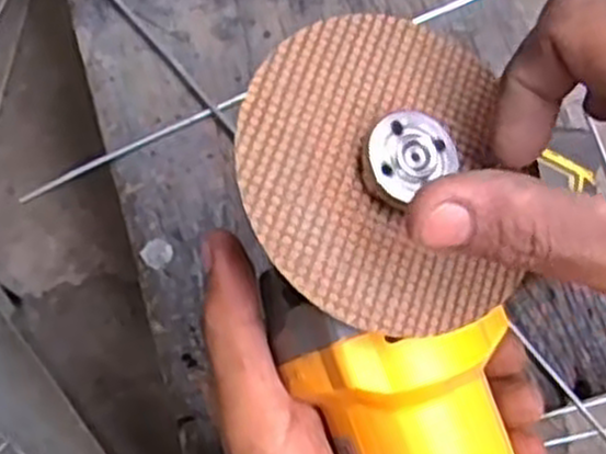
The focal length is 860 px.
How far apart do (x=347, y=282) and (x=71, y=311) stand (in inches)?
26.73

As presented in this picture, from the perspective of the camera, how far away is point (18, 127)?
0.927 metres

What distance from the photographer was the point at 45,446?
71.2cm

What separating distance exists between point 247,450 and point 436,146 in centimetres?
11.0

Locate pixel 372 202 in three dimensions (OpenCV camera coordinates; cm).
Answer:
(2.0, -0.7, 25.2)

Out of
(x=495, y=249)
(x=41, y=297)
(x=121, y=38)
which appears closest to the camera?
(x=495, y=249)

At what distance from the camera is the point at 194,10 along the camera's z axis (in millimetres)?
501

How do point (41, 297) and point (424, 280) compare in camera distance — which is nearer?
point (424, 280)

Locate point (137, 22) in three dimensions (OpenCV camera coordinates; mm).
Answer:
(-93, -116, 497)

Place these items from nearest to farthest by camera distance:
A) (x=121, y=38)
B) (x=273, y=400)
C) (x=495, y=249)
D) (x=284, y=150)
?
1. (x=495, y=249)
2. (x=284, y=150)
3. (x=273, y=400)
4. (x=121, y=38)

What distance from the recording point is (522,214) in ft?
0.687

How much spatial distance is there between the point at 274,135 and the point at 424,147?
4.4cm

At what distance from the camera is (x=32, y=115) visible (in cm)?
92.9

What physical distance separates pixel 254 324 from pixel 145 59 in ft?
0.840

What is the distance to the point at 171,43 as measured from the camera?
493 mm

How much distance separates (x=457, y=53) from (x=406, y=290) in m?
0.082

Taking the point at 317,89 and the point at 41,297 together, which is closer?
the point at 317,89

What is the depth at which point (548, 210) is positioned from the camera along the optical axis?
0.687 ft

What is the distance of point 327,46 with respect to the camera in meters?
0.261

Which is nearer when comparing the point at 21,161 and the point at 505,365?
the point at 505,365

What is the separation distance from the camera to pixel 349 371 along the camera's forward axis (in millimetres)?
259

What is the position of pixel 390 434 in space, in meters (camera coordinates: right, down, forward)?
(0.027, 0.065, 0.266)

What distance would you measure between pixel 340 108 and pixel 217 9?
26.7 cm
